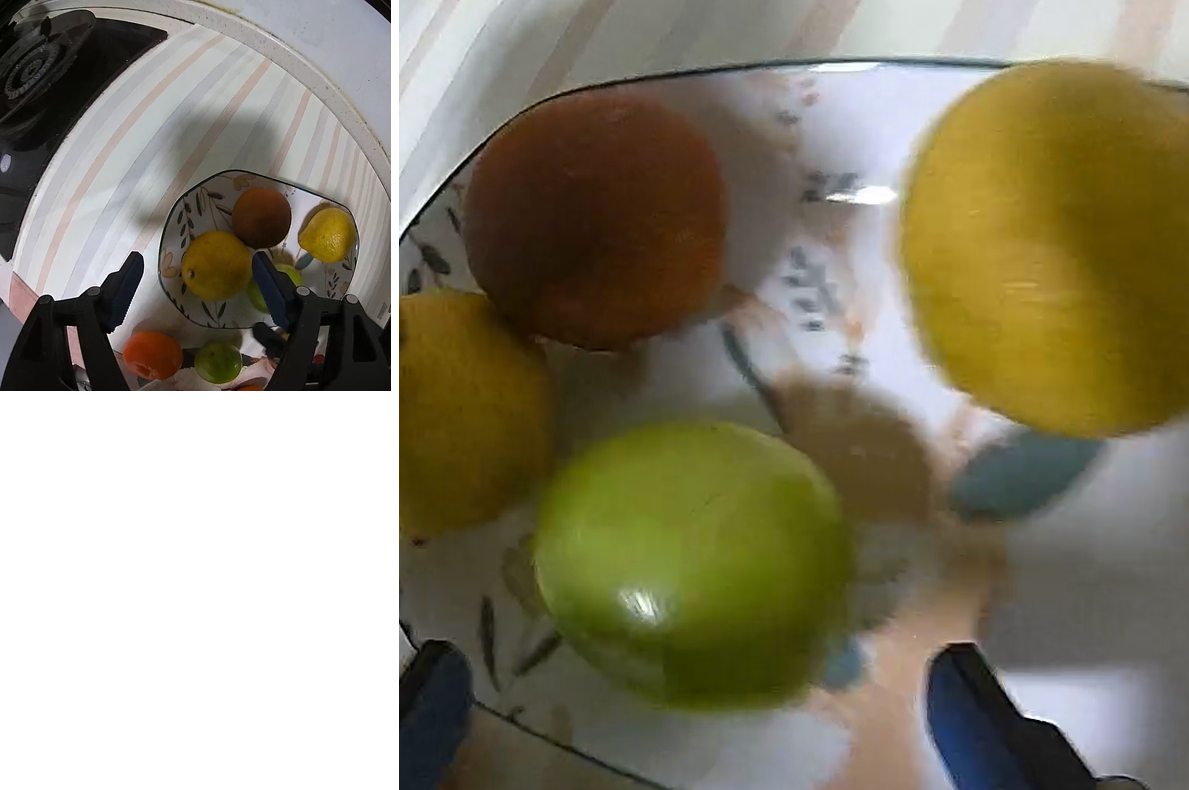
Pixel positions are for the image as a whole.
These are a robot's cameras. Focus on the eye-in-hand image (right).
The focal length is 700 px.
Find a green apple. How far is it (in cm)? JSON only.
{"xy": [694, 563], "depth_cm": 10.9}
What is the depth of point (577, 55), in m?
0.193
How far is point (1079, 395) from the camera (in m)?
0.086
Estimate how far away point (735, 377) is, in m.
0.157
